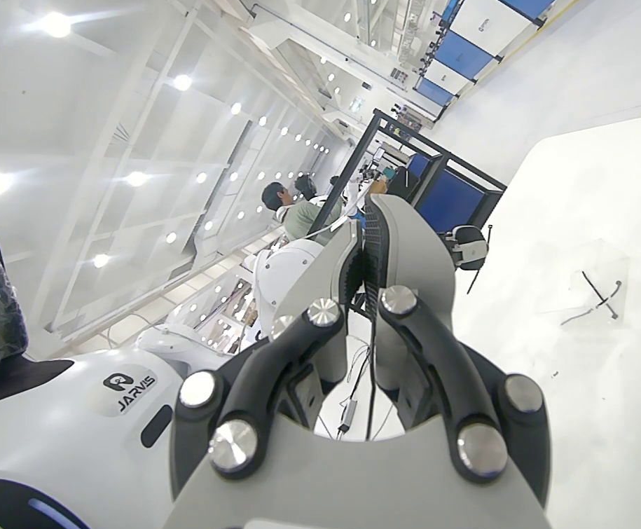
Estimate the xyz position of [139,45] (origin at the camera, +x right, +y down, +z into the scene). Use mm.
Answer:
(-1880, -2248, 3234)

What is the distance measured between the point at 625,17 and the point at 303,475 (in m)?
3.190

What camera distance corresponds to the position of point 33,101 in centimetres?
279.2

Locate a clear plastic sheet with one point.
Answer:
[596, 286]

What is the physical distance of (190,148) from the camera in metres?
4.905

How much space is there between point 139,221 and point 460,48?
5546 millimetres

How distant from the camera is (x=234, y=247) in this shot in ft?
22.669

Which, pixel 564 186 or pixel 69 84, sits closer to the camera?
pixel 564 186

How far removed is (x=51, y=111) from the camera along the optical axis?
2.971 metres

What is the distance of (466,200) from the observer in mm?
1920

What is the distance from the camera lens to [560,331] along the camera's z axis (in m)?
0.419

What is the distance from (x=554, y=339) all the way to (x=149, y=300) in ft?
21.629

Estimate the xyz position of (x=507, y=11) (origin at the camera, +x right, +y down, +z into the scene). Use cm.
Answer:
(243.5, -326.2, 363.7)

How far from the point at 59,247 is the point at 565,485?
4.911 meters

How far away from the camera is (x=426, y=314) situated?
8.4 centimetres

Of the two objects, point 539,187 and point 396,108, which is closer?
point 539,187

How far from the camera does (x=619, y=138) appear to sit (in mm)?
449

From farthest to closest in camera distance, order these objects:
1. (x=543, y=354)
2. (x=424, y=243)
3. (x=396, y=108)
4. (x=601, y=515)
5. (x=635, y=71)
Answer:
1. (x=396, y=108)
2. (x=635, y=71)
3. (x=543, y=354)
4. (x=601, y=515)
5. (x=424, y=243)
